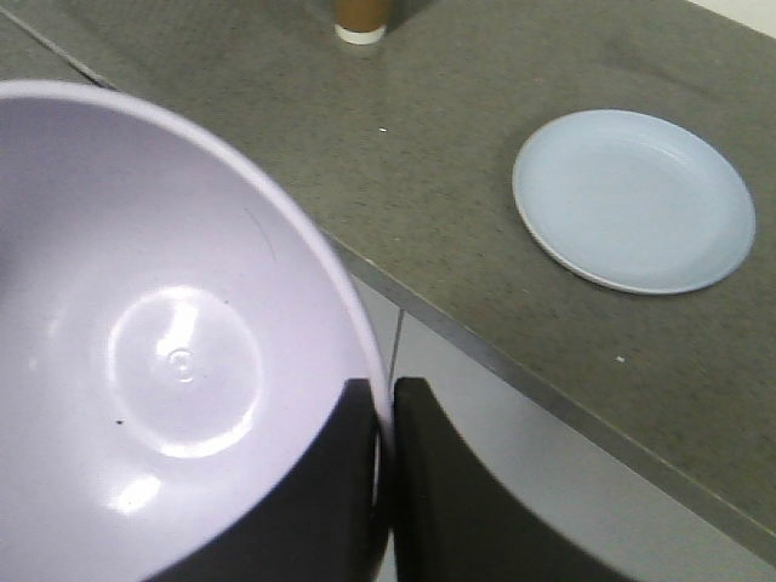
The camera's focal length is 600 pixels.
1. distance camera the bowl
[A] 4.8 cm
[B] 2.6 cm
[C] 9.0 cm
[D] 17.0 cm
D
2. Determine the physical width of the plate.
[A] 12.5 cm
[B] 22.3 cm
B
